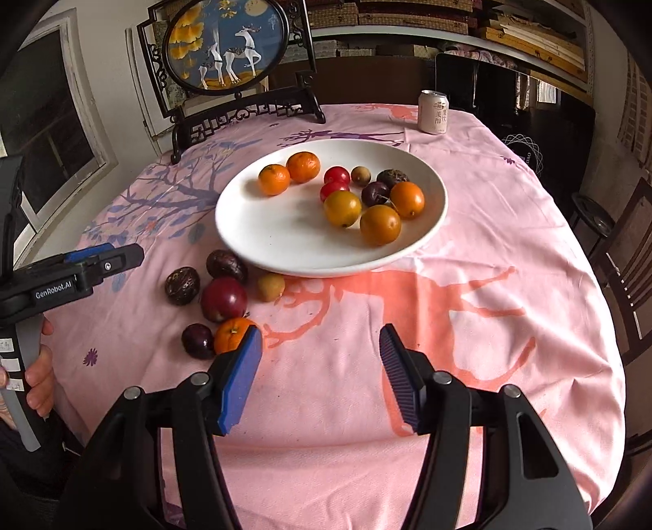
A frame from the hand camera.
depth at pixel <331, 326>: 18.8 cm.
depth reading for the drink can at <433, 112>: 39.5 cm.
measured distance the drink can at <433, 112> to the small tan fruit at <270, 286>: 46.0 cm.
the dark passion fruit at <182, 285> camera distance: 20.6 cm.
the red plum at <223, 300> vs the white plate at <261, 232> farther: The white plate.
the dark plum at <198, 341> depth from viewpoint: 16.7 cm.
